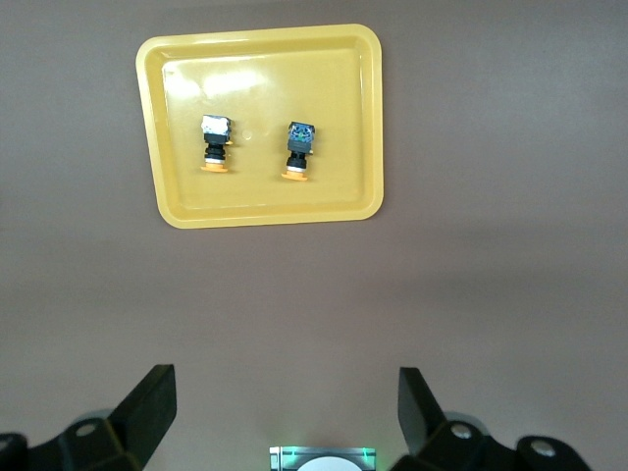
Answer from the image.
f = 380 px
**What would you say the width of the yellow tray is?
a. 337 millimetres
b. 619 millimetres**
a

